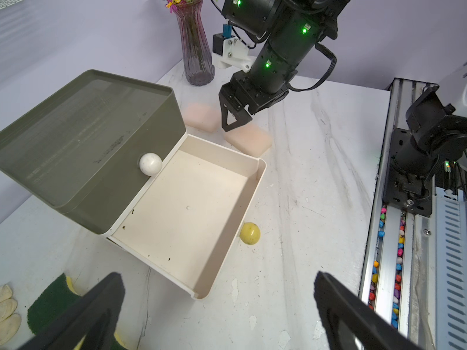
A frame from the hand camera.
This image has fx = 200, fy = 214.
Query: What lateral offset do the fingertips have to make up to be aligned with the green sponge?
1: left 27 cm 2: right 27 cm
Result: 1: left 27 cm
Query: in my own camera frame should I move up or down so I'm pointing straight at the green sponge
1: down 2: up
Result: 1: down
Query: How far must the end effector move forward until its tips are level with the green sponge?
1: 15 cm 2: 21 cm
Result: 1: 15 cm
